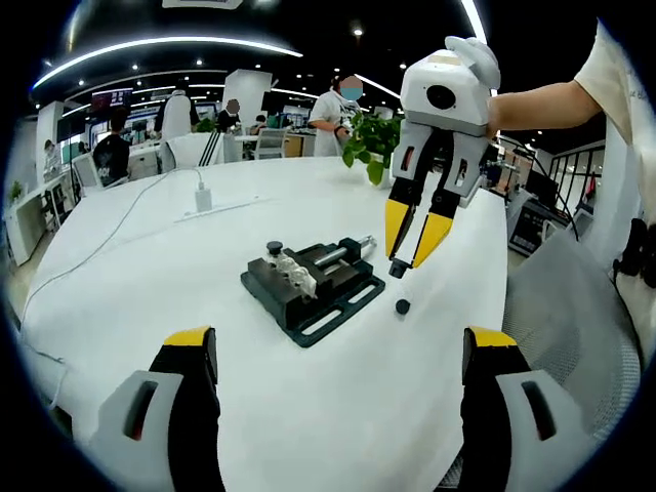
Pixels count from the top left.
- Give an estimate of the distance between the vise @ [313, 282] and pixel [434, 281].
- Looks like 20.8 cm.
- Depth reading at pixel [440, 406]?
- Close to 13.9 cm.
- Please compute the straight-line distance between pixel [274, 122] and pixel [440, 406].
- Straight line: 434.6 cm.
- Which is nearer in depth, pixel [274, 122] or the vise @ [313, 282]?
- That's the vise @ [313, 282].
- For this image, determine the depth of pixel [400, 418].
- Its depth is about 13.1 cm.
